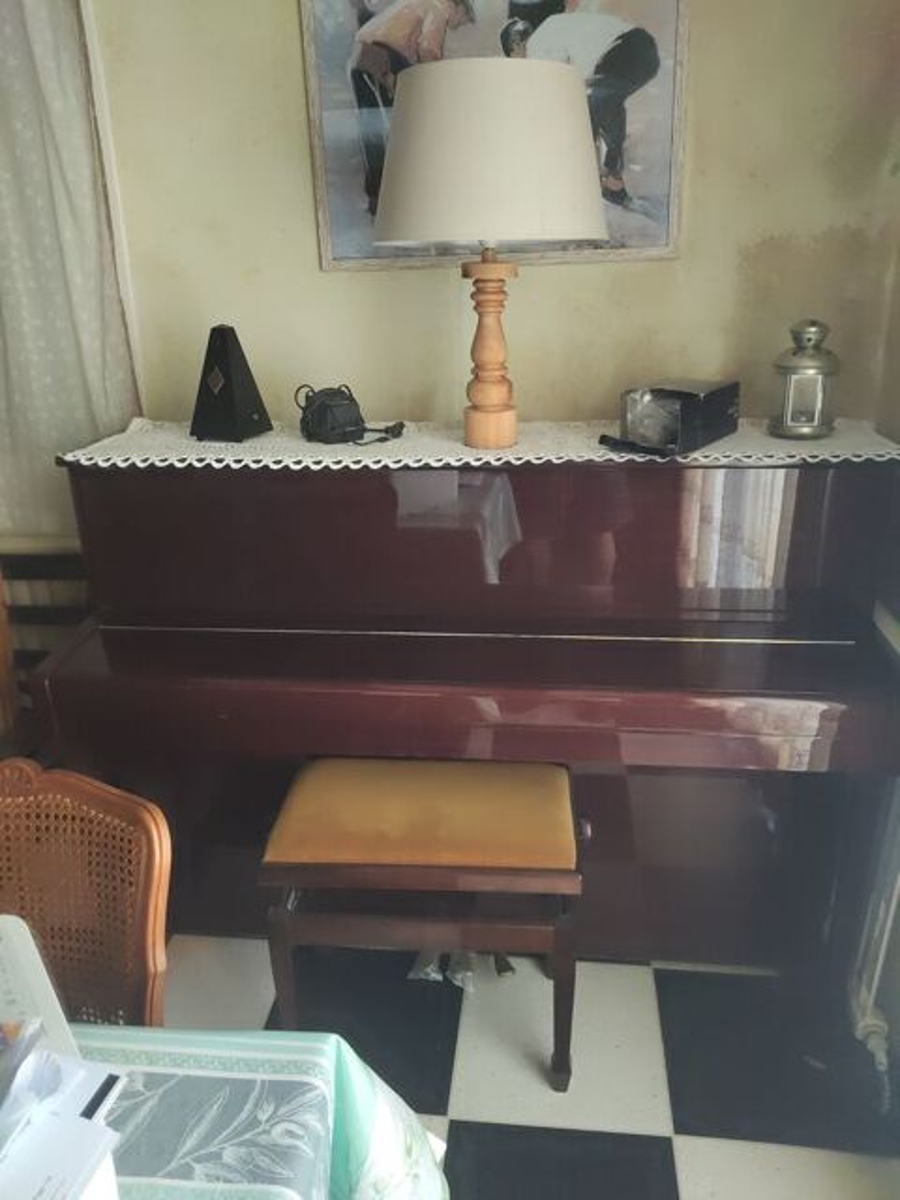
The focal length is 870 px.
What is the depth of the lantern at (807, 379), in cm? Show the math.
Opposite edges: (811, 319), (799, 439)
Physical size ≈ 22.7 cm
Size in the image = √((811 − 799)² + (439 − 319)²) = 121 px
Distance = focal length × physical size ÷ size in the image = 870 × 22.7 ÷ 121 = 163.2 cm
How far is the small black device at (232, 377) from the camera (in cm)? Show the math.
Opposite edges: (229, 325), (229, 443)
Physical size ≈ 23.6 cm
Size in the image = 443 − 325 = 118 px
Distance = focal length × physical size ÷ size in the image = 870 × 23.6 ÷ 118 = 174.0 cm
